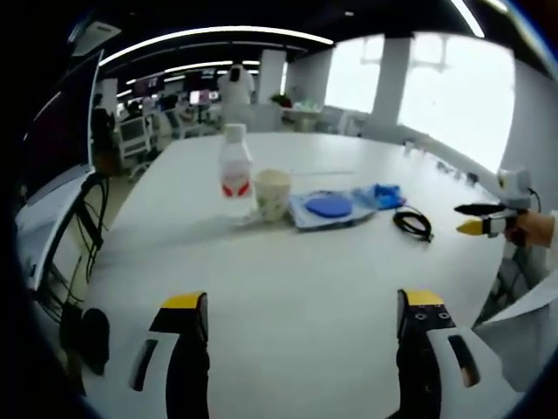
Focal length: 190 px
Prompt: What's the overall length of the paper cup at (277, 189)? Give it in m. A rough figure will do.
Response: 0.10 metres.

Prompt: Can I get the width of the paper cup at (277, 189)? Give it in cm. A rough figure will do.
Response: 6 centimetres.

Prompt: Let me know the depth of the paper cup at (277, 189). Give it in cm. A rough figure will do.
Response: 31 centimetres.

